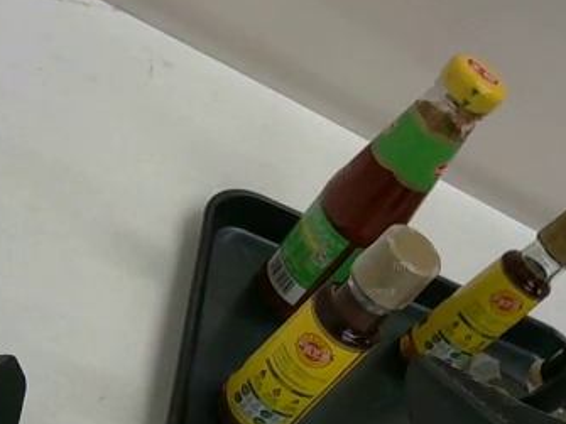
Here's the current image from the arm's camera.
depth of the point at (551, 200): 72.3 centimetres
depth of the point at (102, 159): 44.7 centimetres
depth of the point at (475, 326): 42.3 centimetres
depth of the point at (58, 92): 47.2 centimetres
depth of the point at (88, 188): 42.3 centimetres
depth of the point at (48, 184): 40.6 centimetres
